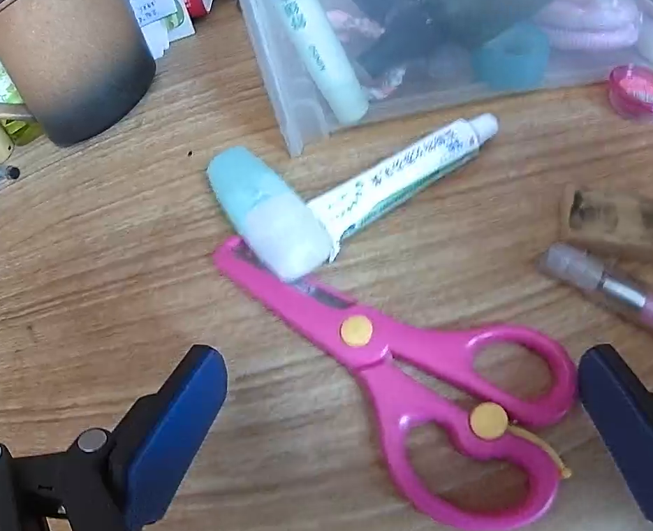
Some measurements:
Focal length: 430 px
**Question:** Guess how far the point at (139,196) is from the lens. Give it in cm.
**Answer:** Around 18.9 centimeters

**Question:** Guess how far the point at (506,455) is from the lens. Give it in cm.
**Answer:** Around 10.1 centimeters

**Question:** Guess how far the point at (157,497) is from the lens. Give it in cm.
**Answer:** Around 7.4 centimeters

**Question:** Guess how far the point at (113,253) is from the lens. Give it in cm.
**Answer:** Around 17.4 centimeters

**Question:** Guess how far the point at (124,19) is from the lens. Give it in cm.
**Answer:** Around 19.9 centimeters

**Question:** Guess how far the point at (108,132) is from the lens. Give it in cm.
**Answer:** Around 22.6 centimeters

